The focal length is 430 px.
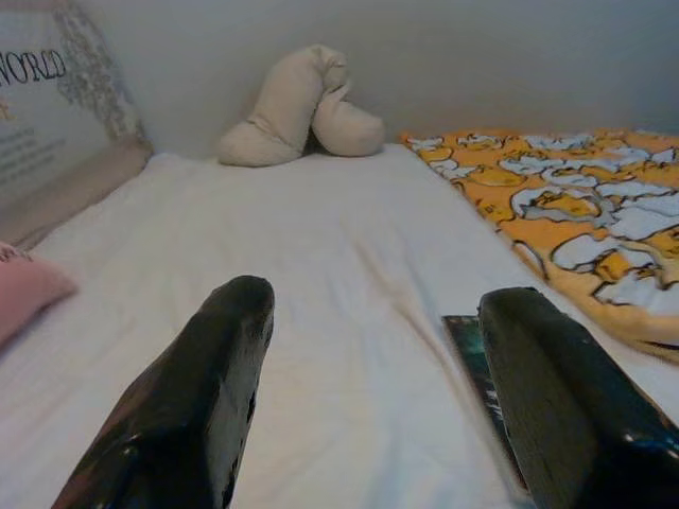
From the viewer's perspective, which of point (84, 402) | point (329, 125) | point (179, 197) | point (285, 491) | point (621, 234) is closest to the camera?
point (285, 491)

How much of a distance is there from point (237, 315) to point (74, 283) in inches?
25.42

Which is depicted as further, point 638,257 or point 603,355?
point 638,257

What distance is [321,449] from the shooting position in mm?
353

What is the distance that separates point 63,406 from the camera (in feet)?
1.31

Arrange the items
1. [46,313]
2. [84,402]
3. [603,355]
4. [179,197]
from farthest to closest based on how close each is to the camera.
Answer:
[179,197], [46,313], [84,402], [603,355]

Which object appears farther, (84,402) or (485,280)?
(485,280)

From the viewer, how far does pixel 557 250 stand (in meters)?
0.62

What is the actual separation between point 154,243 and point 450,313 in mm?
512

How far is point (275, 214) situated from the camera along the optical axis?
2.752 feet

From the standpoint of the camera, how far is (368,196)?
0.92 m

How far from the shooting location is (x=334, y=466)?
34.1 centimetres

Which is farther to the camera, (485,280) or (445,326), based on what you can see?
(485,280)

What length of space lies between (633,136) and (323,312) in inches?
50.01

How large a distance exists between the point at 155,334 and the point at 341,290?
9.06 inches

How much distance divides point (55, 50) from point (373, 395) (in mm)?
1126

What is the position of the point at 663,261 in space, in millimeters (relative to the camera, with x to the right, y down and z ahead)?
(423, 9, 576)

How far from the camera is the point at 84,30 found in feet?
3.86

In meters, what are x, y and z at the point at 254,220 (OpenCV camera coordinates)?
(-0.168, -0.064, 0.820)

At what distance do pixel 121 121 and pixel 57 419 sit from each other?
1.09 meters

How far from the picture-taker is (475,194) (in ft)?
2.88

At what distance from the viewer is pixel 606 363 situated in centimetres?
6.9

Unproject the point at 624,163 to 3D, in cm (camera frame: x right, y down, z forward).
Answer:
(66.9, -21.6, 103.7)
